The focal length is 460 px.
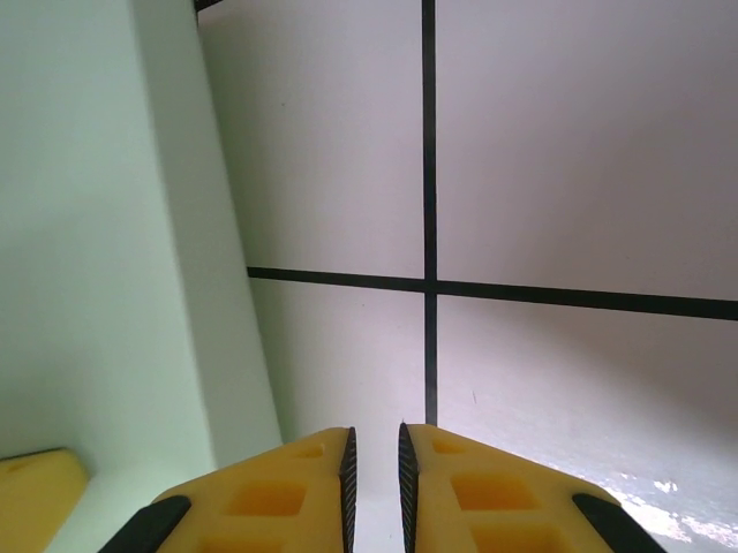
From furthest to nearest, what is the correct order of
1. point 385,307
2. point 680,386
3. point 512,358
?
point 385,307 → point 512,358 → point 680,386

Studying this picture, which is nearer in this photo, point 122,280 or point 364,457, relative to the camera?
point 122,280

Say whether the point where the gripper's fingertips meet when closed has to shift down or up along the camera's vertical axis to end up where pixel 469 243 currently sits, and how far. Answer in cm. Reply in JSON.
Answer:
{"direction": "up", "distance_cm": 4.4}

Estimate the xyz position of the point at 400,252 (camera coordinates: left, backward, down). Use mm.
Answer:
(-9, -133, -8)

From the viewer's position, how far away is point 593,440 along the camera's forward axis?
0.109 m

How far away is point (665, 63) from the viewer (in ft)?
0.299

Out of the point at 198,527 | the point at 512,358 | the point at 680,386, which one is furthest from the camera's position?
the point at 512,358

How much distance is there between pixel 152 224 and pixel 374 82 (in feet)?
0.237

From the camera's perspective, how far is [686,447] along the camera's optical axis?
9.8 centimetres

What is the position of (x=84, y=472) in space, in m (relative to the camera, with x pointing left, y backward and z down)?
(0.091, -0.145, 0.061)

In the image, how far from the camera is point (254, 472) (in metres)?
0.071

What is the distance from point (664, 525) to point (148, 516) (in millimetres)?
108

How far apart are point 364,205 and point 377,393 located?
59 millimetres

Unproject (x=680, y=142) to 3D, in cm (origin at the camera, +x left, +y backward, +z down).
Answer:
(-6.3, -9.1, -2.8)

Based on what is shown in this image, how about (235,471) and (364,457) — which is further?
(364,457)

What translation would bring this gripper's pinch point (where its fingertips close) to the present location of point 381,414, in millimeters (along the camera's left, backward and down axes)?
(-2, -52, 8)

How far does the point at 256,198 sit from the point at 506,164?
92mm

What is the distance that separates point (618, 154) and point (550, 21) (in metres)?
0.034

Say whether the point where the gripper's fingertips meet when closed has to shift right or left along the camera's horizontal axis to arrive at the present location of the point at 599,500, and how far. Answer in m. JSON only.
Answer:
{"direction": "right", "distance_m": 0.029}

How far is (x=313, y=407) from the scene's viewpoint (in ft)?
0.534

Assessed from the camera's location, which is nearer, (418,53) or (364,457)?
(418,53)

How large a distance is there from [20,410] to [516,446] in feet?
0.500

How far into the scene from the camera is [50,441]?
0.473 feet

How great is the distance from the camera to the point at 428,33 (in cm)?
11.9

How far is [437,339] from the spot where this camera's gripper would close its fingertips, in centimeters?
4.5

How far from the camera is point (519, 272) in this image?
11.4cm

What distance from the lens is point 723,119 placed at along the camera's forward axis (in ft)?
0.286
